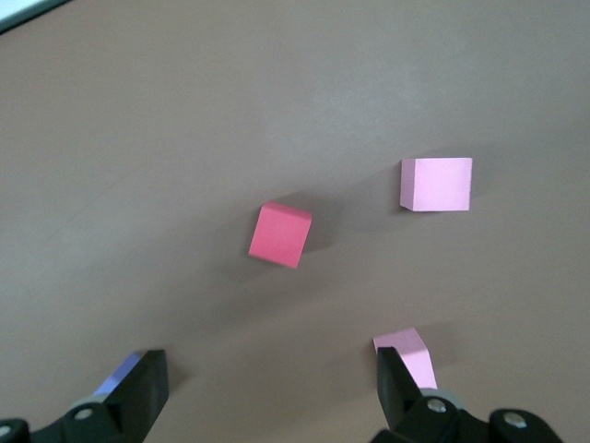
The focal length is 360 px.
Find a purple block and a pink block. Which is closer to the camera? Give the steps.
Purple block: at (407, 341), depth ≈ 47.1 cm
Pink block: at (283, 225), depth ≈ 41.3 cm
Comparison: 41.3 < 47.1
Answer: pink block
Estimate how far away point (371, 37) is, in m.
0.427
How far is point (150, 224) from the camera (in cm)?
47.7
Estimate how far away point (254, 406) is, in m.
0.518
